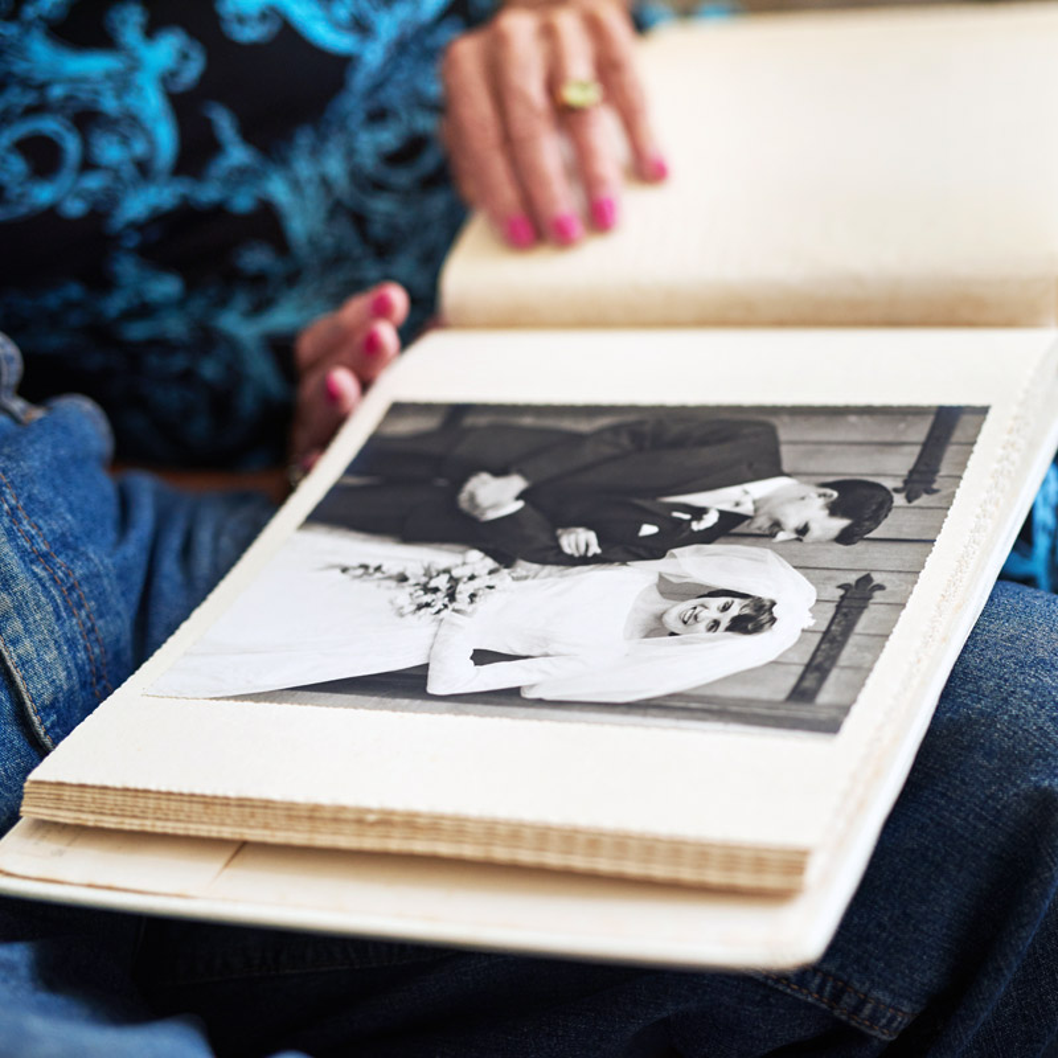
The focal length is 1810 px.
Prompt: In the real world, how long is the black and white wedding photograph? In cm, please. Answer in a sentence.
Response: The object referred to as the black and white wedding photograph is roughly 24.5 centimetres long.

